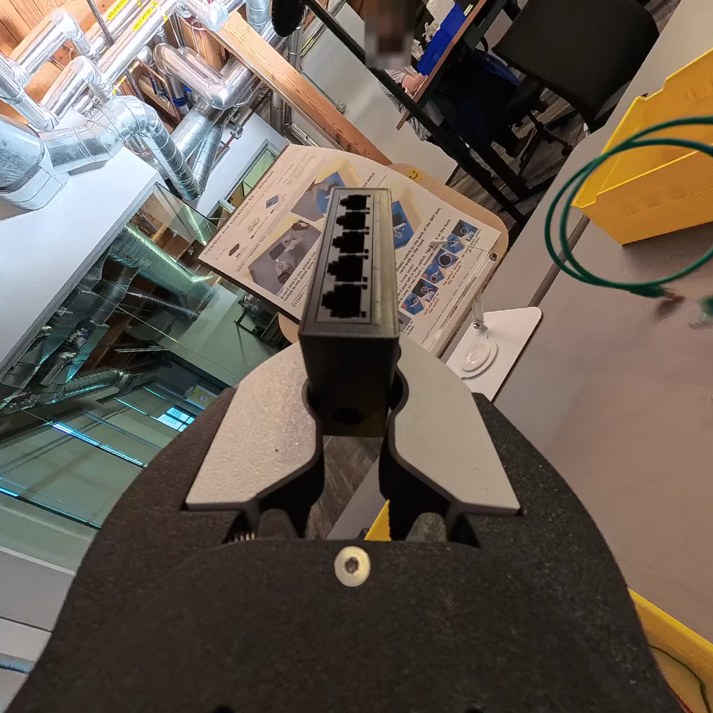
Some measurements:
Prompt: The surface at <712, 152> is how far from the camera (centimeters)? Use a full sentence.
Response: Looking through the camera, the surface at <712, 152> is about 28cm away.

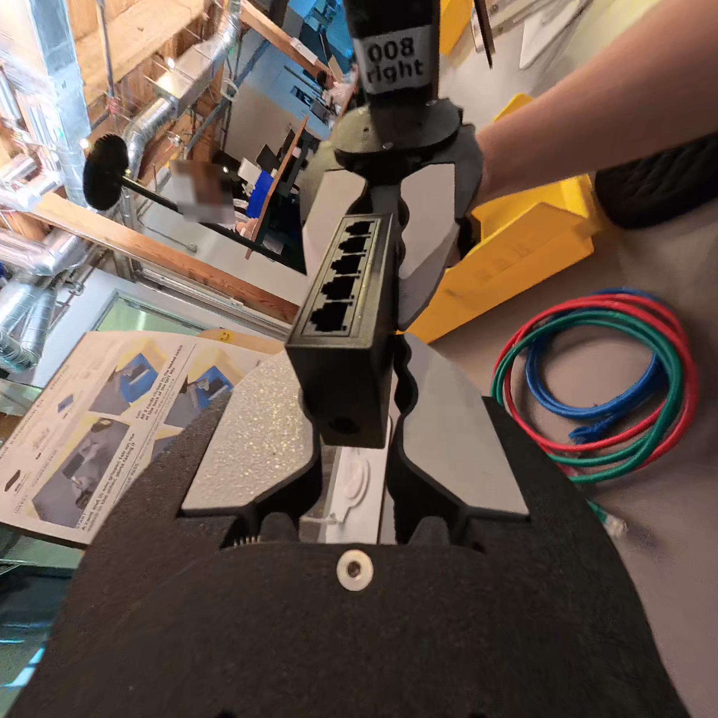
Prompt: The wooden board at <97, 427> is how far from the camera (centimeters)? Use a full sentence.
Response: Looking through the camera, the wooden board at <97, 427> is about 41cm away.

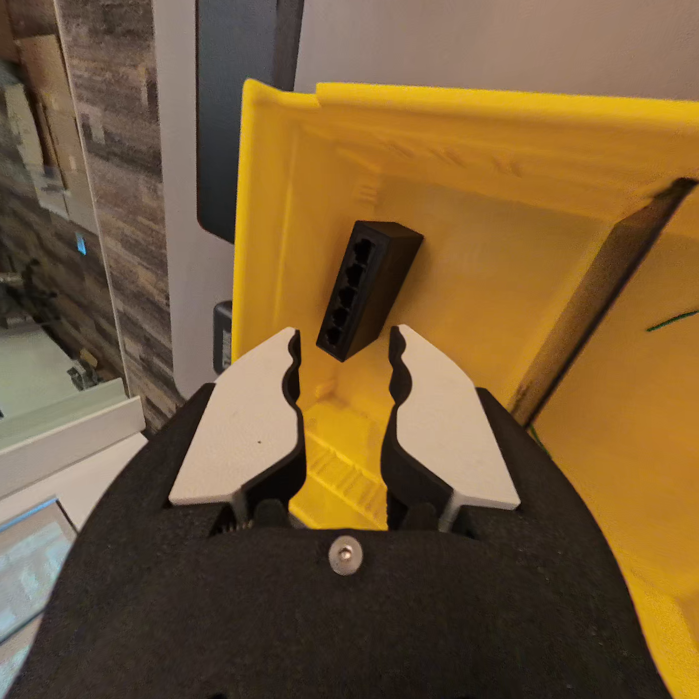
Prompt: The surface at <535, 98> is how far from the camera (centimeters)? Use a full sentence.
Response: Looking through the camera, the surface at <535, 98> is about 7cm away.

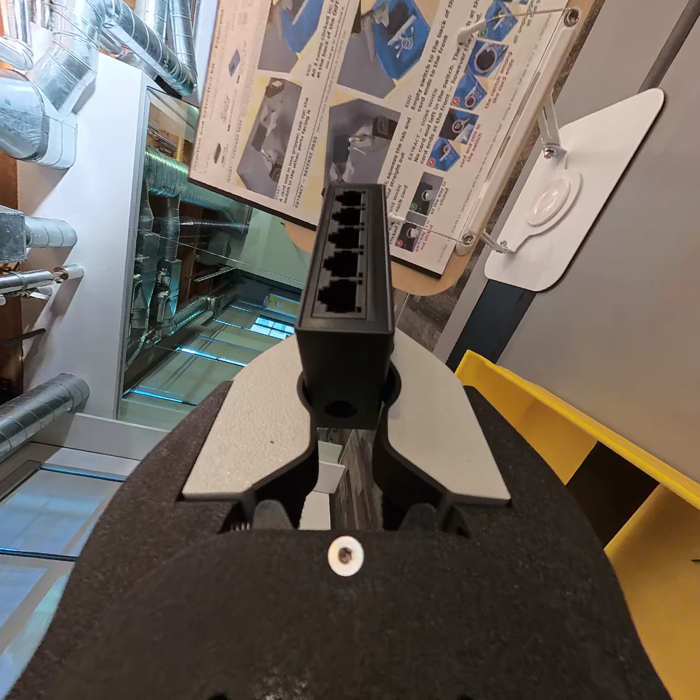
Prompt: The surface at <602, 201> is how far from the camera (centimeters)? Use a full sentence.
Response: Looking through the camera, the surface at <602, 201> is about 33cm away.

